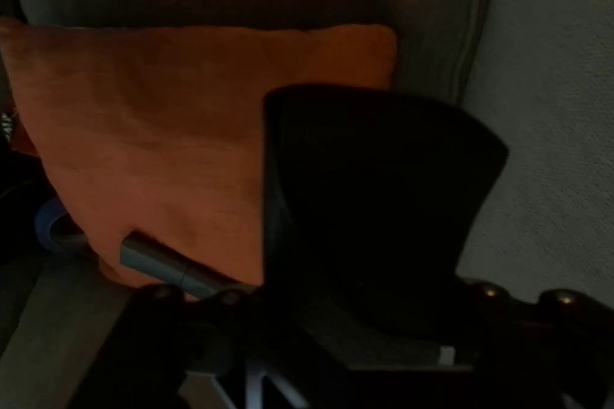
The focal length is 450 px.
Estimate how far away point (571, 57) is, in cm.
29.8
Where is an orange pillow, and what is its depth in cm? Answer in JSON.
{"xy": [172, 133], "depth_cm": 41.8}
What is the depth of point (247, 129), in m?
0.41
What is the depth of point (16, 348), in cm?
66.0
